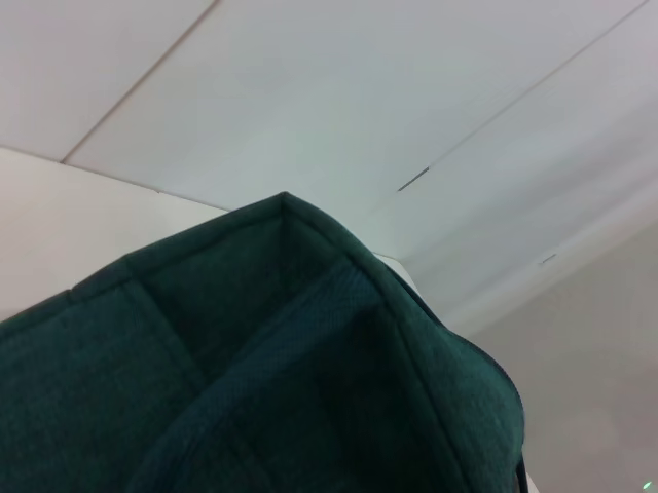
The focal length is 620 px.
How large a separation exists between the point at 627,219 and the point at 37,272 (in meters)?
1.31

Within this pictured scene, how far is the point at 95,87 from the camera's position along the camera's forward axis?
39.6cm

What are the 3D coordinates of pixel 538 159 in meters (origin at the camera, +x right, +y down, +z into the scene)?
(0.285, -0.119, 0.834)

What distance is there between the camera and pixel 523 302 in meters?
1.68

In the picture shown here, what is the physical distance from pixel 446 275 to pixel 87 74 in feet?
2.76

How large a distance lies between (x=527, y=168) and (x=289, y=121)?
17.77 inches

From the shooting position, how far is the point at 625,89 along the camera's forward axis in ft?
2.49

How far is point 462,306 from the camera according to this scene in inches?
55.42

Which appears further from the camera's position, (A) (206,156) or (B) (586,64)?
(B) (586,64)

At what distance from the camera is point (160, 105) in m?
0.43

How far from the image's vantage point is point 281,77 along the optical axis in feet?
1.52

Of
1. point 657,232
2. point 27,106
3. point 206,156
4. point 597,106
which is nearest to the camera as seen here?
point 27,106

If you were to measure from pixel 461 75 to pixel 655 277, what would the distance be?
4.023 ft

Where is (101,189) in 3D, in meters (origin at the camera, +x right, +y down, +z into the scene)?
(-0.162, -0.044, 0.462)

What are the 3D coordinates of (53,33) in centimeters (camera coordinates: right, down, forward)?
(-14.8, -12.0, 34.9)

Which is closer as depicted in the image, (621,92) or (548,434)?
(621,92)

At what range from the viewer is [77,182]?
44.5 cm

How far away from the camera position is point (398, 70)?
0.52m

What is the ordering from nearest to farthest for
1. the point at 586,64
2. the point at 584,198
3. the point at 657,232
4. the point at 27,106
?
the point at 27,106, the point at 586,64, the point at 584,198, the point at 657,232

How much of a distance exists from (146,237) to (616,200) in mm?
995

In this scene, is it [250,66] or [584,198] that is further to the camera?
[584,198]

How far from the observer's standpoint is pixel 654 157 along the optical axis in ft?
3.46

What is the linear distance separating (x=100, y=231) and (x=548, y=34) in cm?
42.5
